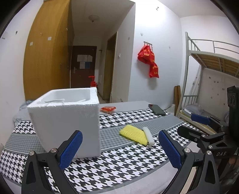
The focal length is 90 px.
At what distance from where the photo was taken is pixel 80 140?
3.93 inches

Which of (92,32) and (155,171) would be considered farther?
(92,32)

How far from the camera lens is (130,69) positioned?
1455 millimetres

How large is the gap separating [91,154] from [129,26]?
1968 millimetres

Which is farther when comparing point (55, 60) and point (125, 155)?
point (55, 60)

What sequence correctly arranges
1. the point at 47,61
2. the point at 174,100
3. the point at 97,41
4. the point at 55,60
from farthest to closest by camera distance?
the point at 97,41 > the point at 174,100 > the point at 55,60 > the point at 47,61

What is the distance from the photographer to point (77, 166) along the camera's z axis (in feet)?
0.596

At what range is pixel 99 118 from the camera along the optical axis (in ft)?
0.614

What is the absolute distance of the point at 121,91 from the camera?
1.806 metres

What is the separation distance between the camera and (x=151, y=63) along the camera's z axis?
141.3 cm

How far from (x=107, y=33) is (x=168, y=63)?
2312 millimetres

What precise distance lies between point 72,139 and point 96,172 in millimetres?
163

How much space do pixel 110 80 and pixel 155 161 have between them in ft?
9.259

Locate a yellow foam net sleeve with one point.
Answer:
[132, 134]

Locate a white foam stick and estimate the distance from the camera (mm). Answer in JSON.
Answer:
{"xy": [147, 136], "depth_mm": 304}

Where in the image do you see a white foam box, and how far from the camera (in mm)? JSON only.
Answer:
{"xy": [67, 119], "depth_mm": 162}

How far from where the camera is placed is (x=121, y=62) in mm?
1732

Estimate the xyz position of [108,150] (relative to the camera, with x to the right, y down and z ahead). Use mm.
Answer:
(-35, 143, 258)

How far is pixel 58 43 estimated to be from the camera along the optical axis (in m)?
1.059

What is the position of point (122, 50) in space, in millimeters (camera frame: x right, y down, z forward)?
(48, -1076, 1640)
